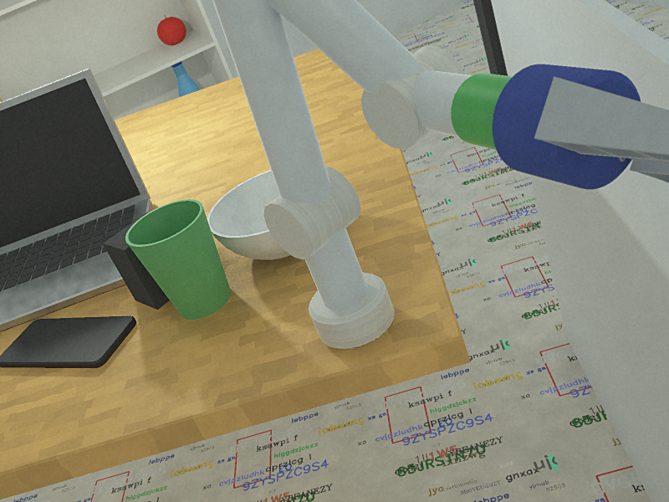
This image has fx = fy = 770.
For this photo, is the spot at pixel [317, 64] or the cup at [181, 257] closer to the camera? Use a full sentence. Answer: For the spot at pixel [317, 64] versus the cup at [181, 257], closer to the camera is the cup at [181, 257].
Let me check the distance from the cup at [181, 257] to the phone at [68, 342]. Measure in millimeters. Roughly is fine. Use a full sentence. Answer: The cup at [181, 257] and the phone at [68, 342] sit about 179 mm from each other.
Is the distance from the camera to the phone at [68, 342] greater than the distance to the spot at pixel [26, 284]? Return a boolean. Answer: False
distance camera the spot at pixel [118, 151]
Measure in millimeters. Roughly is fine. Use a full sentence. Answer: The depth of the spot at pixel [118, 151] is 1026 mm.
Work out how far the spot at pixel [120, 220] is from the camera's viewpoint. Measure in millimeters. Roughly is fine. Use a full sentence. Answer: The camera sees the spot at pixel [120, 220] at a depth of 1019 mm.
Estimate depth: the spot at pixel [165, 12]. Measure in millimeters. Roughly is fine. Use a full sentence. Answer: The estimated depth of the spot at pixel [165, 12] from the camera is 2104 mm.
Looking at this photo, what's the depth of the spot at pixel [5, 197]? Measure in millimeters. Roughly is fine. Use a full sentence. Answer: From the viewpoint of this photo, the spot at pixel [5, 197] is 1033 mm away.
